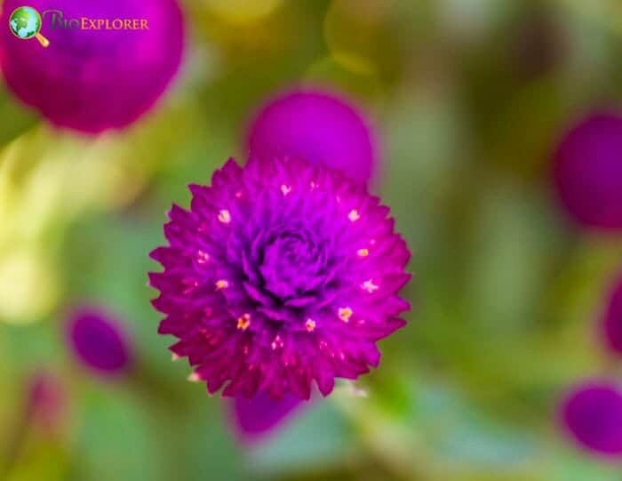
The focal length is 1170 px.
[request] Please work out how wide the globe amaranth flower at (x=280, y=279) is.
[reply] 0.025 metres
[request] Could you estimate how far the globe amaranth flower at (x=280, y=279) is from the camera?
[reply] 0.116 metres
